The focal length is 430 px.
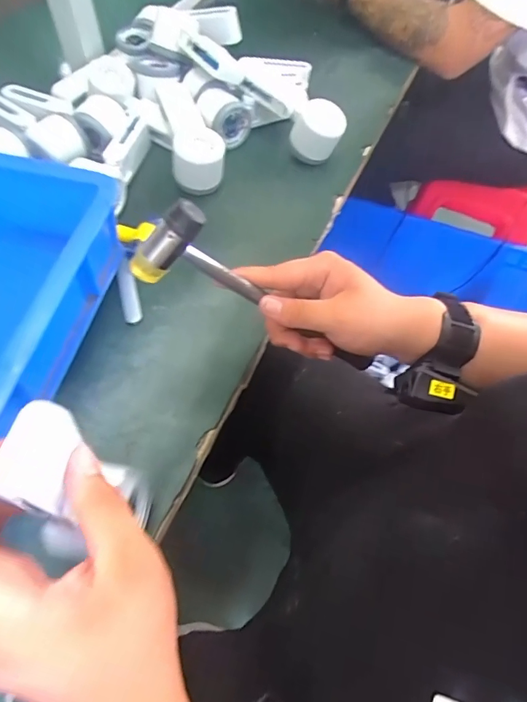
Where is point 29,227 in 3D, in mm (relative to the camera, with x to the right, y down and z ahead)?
(-228, -121, 422)

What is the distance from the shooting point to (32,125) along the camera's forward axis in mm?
506

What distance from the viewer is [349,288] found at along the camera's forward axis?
338mm

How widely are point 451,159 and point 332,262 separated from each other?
963 millimetres

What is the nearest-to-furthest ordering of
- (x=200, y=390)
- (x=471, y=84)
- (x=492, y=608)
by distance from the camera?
(x=492, y=608) < (x=200, y=390) < (x=471, y=84)

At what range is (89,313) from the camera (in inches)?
16.55

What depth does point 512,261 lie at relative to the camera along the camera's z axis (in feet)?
3.485

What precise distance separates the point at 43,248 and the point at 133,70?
0.302 metres

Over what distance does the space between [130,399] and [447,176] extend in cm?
111.3

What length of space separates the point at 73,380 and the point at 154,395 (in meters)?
0.075

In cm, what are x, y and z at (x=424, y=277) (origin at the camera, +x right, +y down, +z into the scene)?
(42.2, -19.4, 113.2)

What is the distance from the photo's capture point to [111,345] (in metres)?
0.419

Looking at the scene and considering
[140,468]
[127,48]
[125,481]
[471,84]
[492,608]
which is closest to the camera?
[492,608]

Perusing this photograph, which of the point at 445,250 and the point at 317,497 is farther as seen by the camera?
the point at 445,250

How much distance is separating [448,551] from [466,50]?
2.484 ft

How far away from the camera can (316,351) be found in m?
0.377

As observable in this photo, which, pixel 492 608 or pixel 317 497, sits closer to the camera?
pixel 492 608

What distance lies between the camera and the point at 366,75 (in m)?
0.784

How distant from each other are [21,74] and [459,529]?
58.87 inches

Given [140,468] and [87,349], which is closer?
[140,468]

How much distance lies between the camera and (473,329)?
1.192ft

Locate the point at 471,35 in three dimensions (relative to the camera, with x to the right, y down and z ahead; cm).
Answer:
(31.8, -48.2, 66.1)

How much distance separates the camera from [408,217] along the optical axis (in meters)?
1.064
